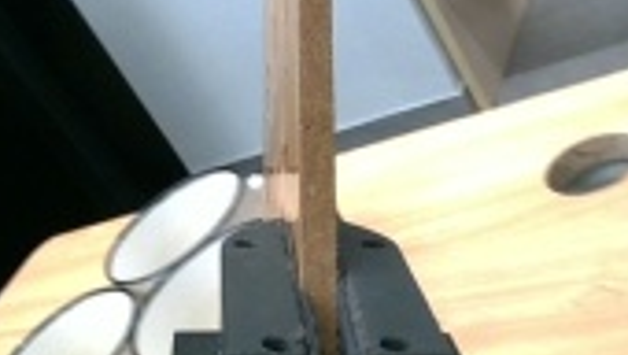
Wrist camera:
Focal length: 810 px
Question: Okay, point (552, 216) versus point (157, 131): which one's closer to the camera?
Answer: Point (552, 216).

Question: Tell me the distance between the camera and point (86, 127). Give it in meters.
Answer: Around 1.71 m.

Question: Checking: how far is point (482, 109) from my camera right now? Give it in meters.
Answer: Around 1.75 m.

Question: Need the farther of point (227, 112) and point (5, 97) from the camera.
Answer: Point (227, 112).

